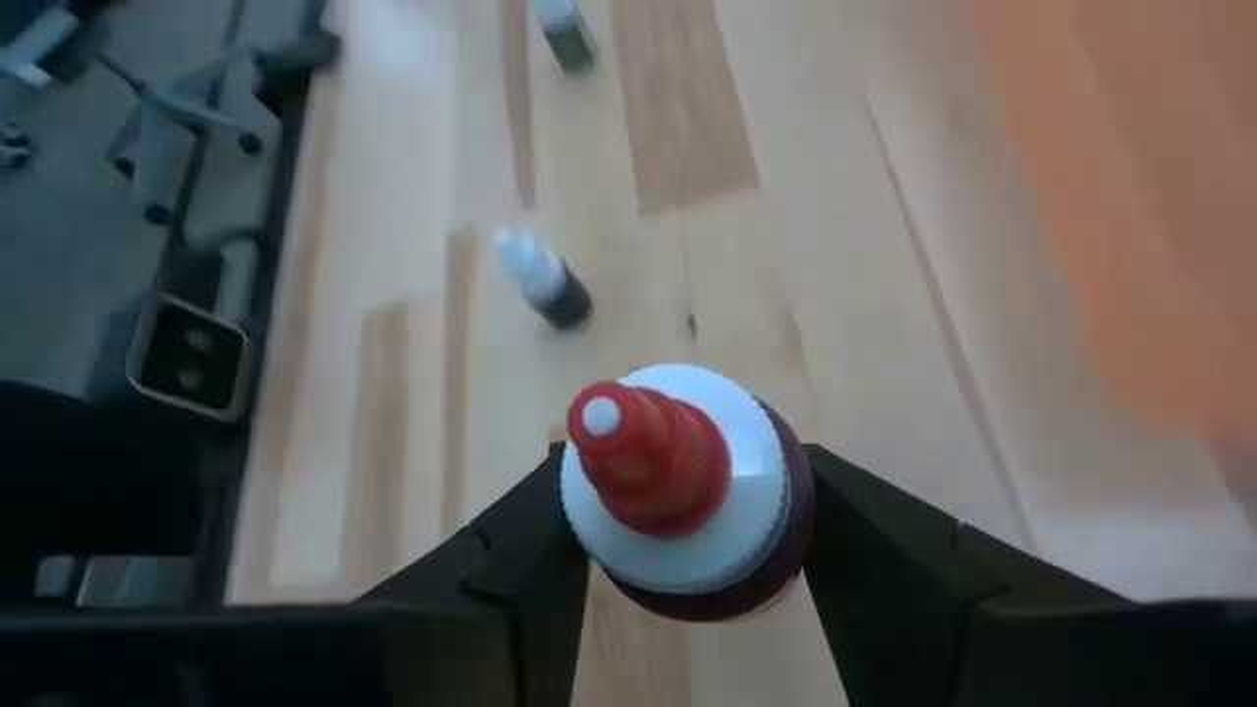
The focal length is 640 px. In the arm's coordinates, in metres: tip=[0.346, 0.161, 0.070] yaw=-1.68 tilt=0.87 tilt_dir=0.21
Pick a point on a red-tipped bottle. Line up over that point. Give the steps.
Red-tipped bottle: pixel (678, 470)
Going straight down, the gripper lands at: (692, 466)
Gap right in the image ≈ 0.008 m (measured parallel to the ground, though from here the point appears left of the landing spot)
Gap up in the image ≈ -0.011 m
Image right, in the arm's axes = (cos(yaw), sin(yaw)) = (cos(-1.68), sin(-1.68)) = (-0.109, -0.994)
Image up, in the arm's axes = (-sin(yaw), cos(yaw)) = (0.994, -0.109)
Move = gap right × image right + gap up × image up = 0.008 × (-0.109, -0.994) + (-0.011) × (0.994, -0.109) = (-0.012, -0.007) m
New position = tip + move = (0.346, 0.161) + (-0.012, -0.007) = (0.334, 0.154) m
Length of the move = √((-0.012)² + (-0.007)²) = 0.014 m
Lined up before the move (within 0.02 m)? 0.014 < 0.02, so yes
